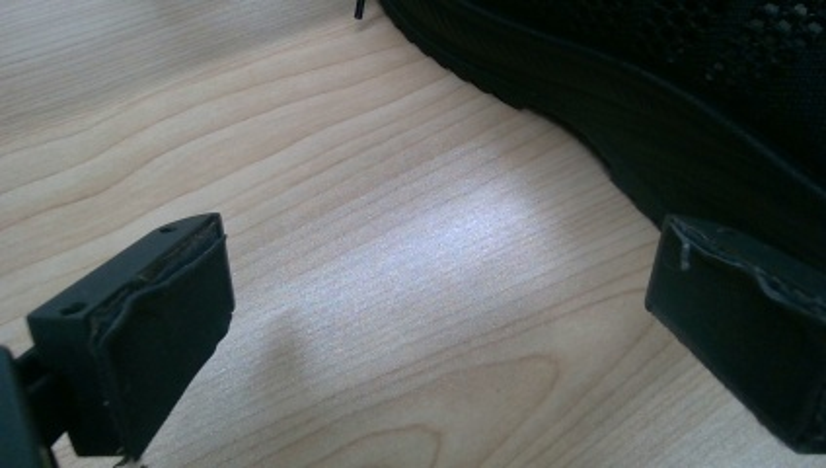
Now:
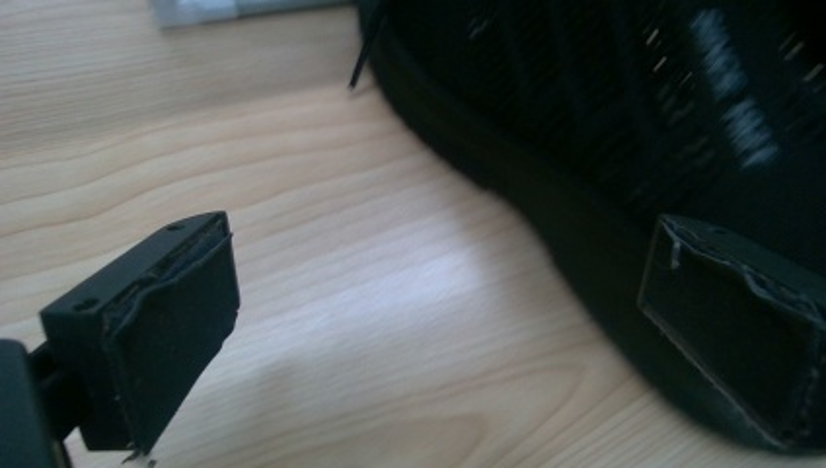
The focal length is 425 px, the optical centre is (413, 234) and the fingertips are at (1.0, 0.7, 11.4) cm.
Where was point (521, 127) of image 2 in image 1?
[558, 22]
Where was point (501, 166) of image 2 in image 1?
[538, 76]
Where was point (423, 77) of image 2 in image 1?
out of view
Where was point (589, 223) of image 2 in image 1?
[653, 121]
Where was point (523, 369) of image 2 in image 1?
[598, 296]
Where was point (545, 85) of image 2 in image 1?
out of view
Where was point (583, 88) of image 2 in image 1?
out of view
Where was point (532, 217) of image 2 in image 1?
[580, 132]
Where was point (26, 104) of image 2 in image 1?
[18, 85]
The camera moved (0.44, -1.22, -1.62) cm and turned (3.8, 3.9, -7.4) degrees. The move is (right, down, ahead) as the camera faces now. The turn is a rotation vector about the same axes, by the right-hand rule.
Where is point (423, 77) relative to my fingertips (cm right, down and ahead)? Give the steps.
Same point in image 1: out of view, so can't triangulate
Estimated depth ≈ 16.6 cm
Right of the camera = (x − centre x) × depth / focal length = (423 − 413) × 16.6 / 425 = 0.4 cm
Down from the camera = (y − centre y) × depth / focal length = (77 − 234) × 16.6 / 425 = -6.1 cm
Offset = (right, down, depth) − fingertips = (0.4, -6.1, 16.6) − (1.0, 0.7, 11.4) = (-0.6, -6.8, 5.2) cm
Between the fingers? no
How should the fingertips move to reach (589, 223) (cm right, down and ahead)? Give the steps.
Same point in image 1: (653, 121)
Lens distortion: small
With the camera's turn undone = (653, 121) rotated by (-3.8, -3.9, 7.4) degrees = (624, 182)
Parallax in y = 182 − 223 = -41 px
Pixels from centre = 182 − 234 = -52 px
Depth = (focal length × move down − pixels from centre × move ahead) / parallax = (425 × (-1.22) − (-52) × (-1.62)) / (-41) = (-518.5 − 84.24) / (-41) = -602.74 / (-41) = 14.7 cm
Right of the camera = (x − centre x) × depth / focal length = (589 − 413) × 14.7 / 425 = 6.1 cm
Down from the camera = (y − centre y) × depth / focal length = (223 − 234) × 14.7 / 425 = -0.4 cm
Offset = (right, down, depth) − fingertips = (6.1, -0.4, 14.7) − (1.0, 0.7, 11.4) = (5.1, -1.1, 3.3) cm
Between the fingers? no
